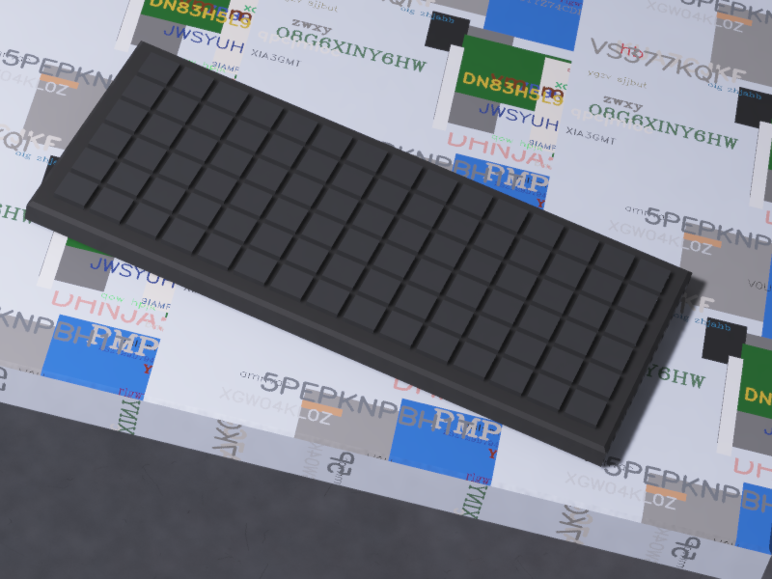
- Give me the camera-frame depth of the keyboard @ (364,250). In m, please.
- The distance between the lens and the keyboard @ (364,250) is 1.60 meters.
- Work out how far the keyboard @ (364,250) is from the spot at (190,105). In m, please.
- A straight line from the keyboard @ (364,250) to the spot at (190,105) would be 0.12 meters long.
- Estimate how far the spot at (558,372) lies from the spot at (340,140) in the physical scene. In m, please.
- The segment joining the spot at (340,140) and the spot at (558,372) has a length of 0.17 meters.
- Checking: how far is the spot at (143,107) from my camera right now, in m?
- The spot at (143,107) lies at roughly 1.64 meters from the camera.
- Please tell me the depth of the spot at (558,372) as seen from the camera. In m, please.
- Along the camera's viewing axis, the spot at (558,372) is 1.57 meters out.
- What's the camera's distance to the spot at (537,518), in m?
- Looking through the camera, the spot at (537,518) is about 1.55 meters away.
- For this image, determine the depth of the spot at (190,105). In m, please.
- The picture puts the spot at (190,105) at a depth of 1.64 meters.
